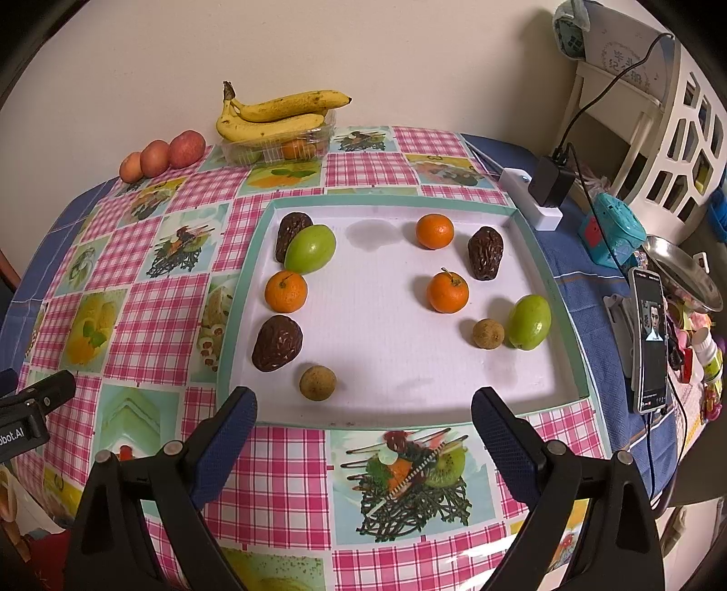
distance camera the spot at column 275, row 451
17.8 centimetres
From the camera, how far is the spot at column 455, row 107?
42.8 centimetres
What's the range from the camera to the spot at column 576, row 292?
25.6 centimetres
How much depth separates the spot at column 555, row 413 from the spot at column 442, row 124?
27.2 centimetres
